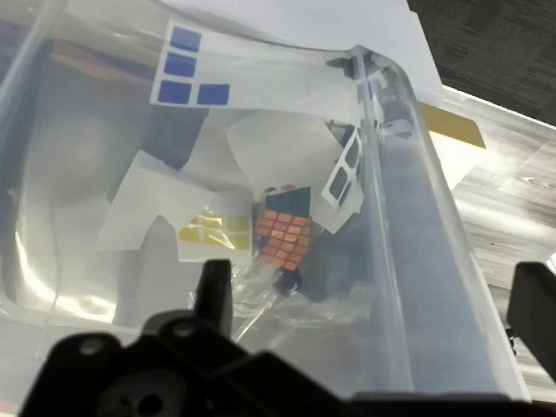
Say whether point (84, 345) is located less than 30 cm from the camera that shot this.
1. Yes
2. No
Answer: 1
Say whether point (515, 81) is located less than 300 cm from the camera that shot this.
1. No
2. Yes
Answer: 2
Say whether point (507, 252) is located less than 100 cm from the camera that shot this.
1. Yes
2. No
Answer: 2
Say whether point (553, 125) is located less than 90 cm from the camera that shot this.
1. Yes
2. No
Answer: 2
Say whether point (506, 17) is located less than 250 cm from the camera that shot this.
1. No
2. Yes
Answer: 2
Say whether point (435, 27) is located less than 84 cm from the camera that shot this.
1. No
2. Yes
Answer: 1
